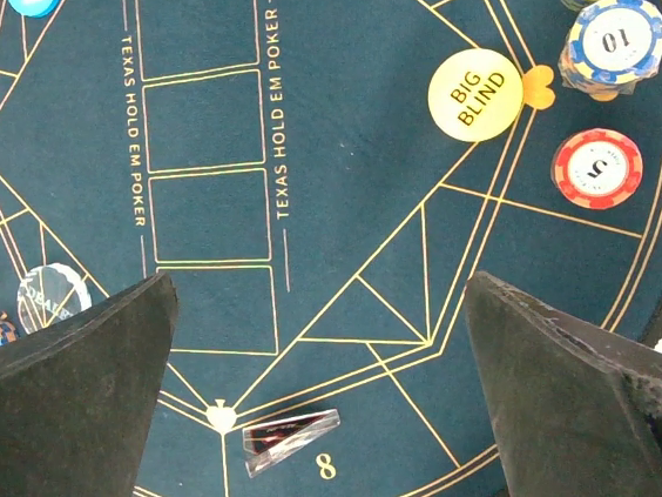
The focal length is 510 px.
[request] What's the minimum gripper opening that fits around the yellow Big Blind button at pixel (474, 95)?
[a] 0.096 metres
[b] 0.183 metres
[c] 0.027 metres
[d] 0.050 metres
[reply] d
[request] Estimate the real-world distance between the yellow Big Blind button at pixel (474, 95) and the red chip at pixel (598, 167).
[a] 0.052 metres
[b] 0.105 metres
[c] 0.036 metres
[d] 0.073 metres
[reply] d
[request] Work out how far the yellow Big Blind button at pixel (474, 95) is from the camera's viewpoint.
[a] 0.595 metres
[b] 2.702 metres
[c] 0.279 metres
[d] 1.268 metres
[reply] c
